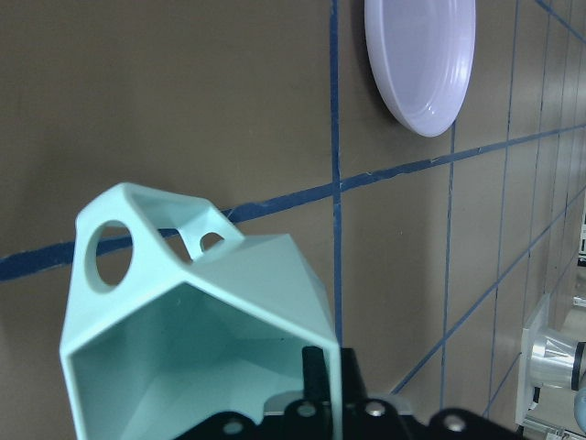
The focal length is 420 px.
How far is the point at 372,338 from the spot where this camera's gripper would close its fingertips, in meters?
0.258

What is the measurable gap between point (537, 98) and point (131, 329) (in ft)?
2.908

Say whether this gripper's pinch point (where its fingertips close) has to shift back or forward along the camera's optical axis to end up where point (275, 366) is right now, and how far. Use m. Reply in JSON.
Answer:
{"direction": "forward", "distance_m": 0.033}

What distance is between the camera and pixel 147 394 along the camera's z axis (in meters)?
0.164

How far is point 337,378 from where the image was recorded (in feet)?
0.425

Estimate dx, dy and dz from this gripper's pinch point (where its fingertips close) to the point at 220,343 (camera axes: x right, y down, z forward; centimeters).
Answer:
(-4.8, 0.1, 4.3)

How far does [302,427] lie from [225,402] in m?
0.076

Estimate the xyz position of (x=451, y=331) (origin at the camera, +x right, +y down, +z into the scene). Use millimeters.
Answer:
(215, 150, 583)

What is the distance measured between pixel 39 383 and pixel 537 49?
0.908 metres

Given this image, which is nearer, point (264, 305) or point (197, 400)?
point (264, 305)

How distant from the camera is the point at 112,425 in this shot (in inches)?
5.73

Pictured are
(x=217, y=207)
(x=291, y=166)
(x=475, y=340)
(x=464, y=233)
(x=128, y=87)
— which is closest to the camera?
(x=128, y=87)

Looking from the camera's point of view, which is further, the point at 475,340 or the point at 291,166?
the point at 475,340

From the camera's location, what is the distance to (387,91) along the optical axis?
1.065 ft

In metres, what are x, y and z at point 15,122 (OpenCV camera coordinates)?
(-0.105, -0.037, 0.159)

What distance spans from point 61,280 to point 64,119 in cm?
6.6

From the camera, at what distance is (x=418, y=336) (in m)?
0.494

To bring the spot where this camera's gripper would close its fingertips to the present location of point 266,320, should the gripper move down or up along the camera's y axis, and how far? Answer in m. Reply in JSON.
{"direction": "up", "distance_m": 0.028}

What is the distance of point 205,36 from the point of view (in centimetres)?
22.0

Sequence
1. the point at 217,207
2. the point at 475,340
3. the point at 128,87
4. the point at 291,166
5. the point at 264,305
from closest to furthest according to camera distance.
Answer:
the point at 264,305
the point at 128,87
the point at 217,207
the point at 291,166
the point at 475,340

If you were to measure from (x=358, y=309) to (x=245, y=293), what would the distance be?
0.874ft

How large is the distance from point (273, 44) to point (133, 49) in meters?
0.095

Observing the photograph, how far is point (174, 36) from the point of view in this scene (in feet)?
0.676

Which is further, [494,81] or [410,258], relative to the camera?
[494,81]

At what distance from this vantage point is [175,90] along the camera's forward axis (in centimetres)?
21.0

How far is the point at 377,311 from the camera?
40.7cm

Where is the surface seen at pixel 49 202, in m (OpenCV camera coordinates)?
(-0.099, -0.008, 0.172)
